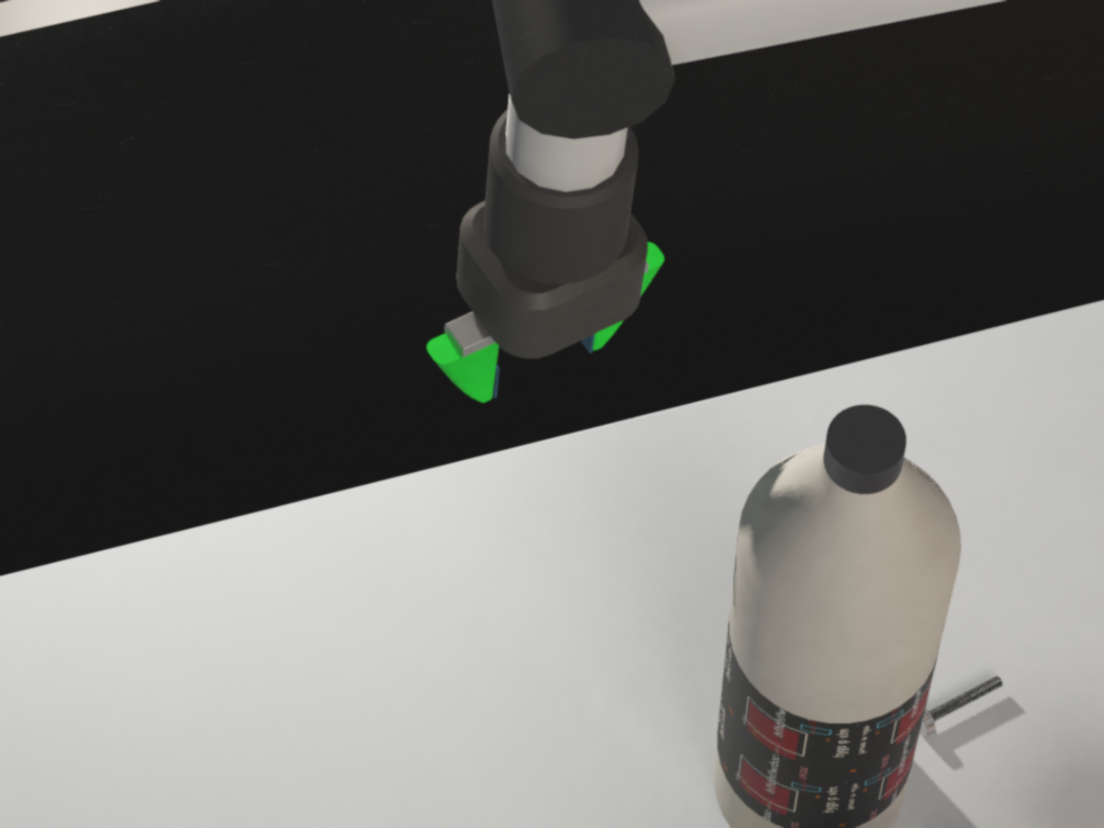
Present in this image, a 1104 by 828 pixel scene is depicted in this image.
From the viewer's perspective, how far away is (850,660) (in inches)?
47.89

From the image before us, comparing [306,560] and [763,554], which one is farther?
[306,560]

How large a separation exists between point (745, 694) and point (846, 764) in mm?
55

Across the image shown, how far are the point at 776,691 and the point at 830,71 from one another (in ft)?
1.815

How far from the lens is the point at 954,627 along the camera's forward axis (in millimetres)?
1462

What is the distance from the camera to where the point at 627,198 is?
45.27 inches

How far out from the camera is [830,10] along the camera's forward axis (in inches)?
42.00

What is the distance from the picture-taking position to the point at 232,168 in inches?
64.51

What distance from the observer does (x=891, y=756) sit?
1316 mm

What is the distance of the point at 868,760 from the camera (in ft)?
4.283

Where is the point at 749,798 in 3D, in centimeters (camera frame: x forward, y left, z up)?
(136.4, -8.7, -16.9)

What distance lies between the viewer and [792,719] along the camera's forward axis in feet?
4.178

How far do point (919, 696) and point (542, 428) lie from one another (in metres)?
0.707

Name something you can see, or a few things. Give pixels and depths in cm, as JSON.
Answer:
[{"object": "bolt", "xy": [957, 704], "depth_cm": 143.2}]

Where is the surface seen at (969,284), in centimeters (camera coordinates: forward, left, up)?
(196.4, -26.4, 8.2)

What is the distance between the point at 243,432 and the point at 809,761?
2.137 ft

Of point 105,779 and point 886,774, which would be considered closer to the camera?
point 886,774

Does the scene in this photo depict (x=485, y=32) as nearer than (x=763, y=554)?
No
